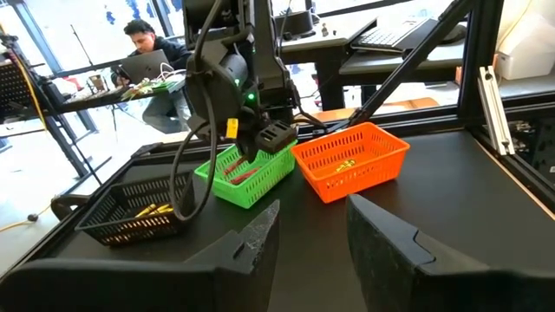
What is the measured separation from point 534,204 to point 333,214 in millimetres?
243

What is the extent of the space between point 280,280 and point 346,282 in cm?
7.4

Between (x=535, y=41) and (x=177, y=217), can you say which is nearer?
(x=177, y=217)

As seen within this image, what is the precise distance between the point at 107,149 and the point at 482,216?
3460mm

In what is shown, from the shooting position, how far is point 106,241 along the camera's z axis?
419mm

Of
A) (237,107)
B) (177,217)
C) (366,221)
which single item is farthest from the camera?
(177,217)

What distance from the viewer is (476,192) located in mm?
374

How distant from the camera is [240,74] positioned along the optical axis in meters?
0.343

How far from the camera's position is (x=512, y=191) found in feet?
1.190

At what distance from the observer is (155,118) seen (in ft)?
8.581

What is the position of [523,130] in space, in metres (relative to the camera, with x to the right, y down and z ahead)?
(0.446, -0.052, 0.509)

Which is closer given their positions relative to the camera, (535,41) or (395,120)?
(395,120)

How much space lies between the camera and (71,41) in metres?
2.977

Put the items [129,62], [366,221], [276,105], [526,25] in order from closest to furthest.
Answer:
[366,221] → [276,105] → [129,62] → [526,25]

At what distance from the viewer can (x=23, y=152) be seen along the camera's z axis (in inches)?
128.29

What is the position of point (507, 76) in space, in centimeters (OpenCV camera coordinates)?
(209.0, -75.4, 254.9)

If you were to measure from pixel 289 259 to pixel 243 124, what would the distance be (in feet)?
0.625

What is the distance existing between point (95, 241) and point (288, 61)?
0.657 m

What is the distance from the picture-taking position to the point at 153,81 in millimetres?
1951

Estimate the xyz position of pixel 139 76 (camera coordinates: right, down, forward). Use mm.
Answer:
(-1041, -607, 2060)

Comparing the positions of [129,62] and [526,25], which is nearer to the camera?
[129,62]

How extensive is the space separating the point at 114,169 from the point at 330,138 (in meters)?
2.708

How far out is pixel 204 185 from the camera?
1.740ft
